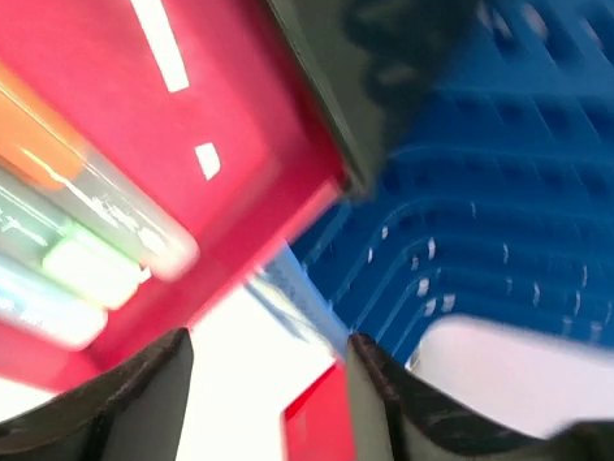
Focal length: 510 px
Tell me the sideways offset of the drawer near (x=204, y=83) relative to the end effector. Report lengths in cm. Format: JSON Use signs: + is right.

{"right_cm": -2.6}

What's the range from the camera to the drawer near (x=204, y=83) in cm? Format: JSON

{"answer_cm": 19.3}

